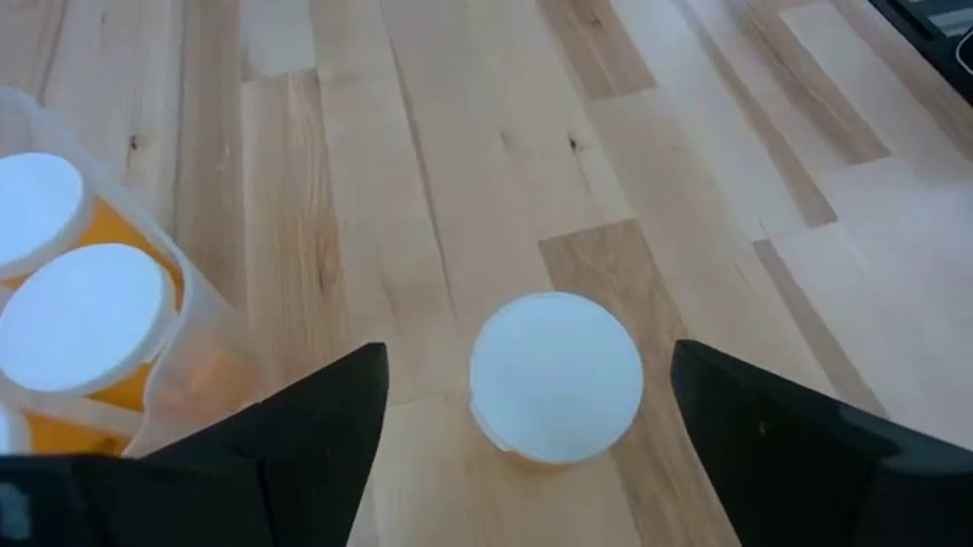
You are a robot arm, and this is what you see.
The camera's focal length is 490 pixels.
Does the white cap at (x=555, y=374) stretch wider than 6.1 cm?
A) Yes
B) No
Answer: B
